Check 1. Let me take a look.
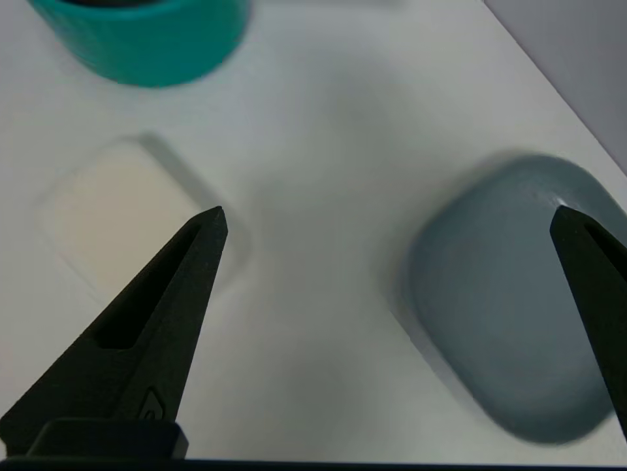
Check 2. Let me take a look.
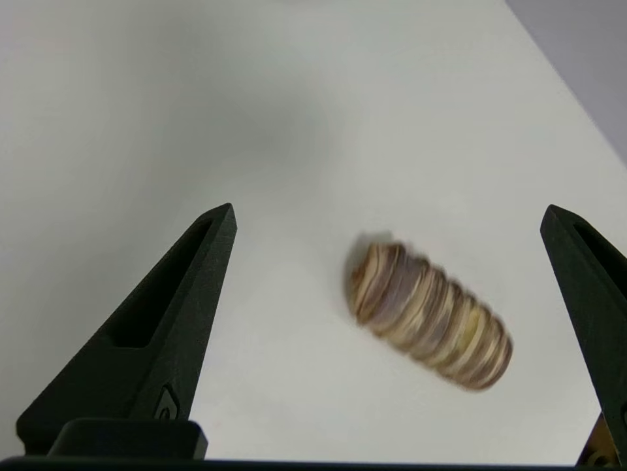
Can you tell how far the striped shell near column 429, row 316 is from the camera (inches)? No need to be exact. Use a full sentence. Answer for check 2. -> From the look of it, the striped shell near column 429, row 316 is 12 inches from the camera.
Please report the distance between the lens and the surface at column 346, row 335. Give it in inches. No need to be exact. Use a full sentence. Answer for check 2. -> The z-distance from the camera to the surface at column 346, row 335 is 13 inches.
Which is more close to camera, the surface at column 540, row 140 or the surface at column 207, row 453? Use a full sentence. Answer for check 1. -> Of the surface at column 540, row 140 and the surface at column 207, row 453, the camera is closer to the surface at column 207, row 453.
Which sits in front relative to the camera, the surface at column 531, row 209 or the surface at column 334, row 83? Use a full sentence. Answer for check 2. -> Looking at the surface at column 531, row 209 and the surface at column 334, row 83, the camera sits closer to the surface at column 334, row 83.
